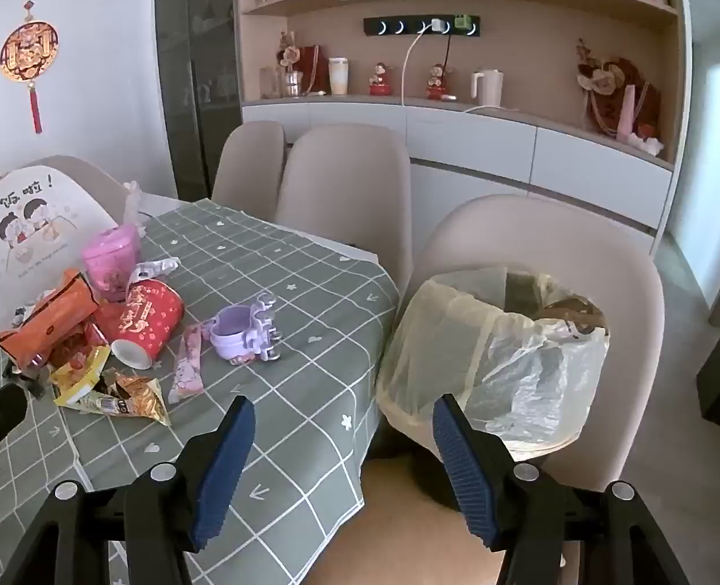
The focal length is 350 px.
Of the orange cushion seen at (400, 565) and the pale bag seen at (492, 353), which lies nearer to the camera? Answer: pale bag
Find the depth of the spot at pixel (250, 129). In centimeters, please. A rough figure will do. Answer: 122
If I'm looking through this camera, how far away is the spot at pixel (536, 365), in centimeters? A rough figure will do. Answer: 26
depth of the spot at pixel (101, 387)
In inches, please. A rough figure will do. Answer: 11
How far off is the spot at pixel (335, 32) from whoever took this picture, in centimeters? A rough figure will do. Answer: 128
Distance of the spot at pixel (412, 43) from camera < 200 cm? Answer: yes
